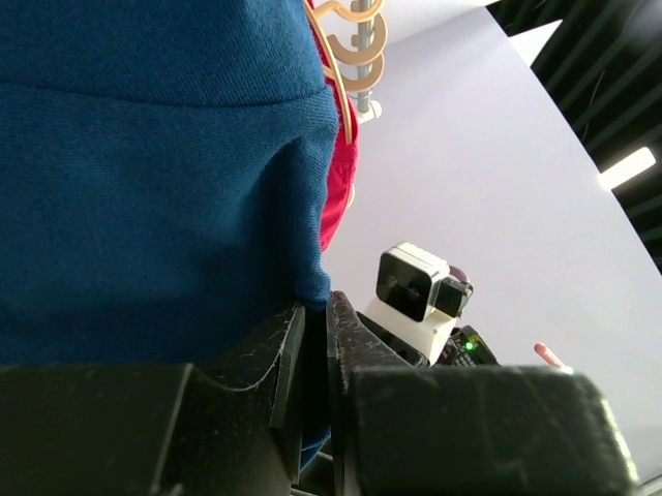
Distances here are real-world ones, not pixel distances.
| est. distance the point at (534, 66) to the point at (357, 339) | 104.3 inches |
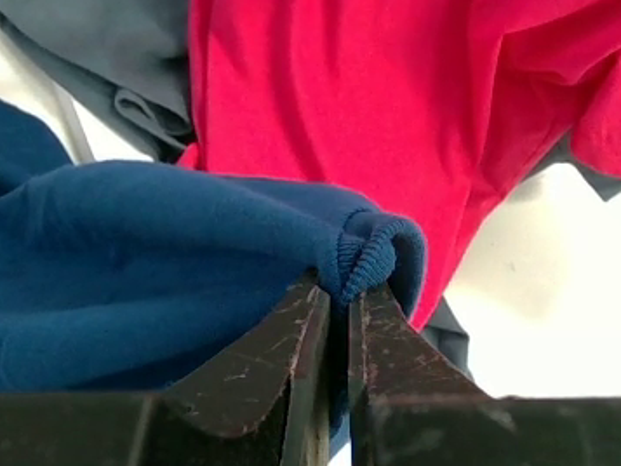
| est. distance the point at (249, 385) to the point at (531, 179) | 21.6 inches |
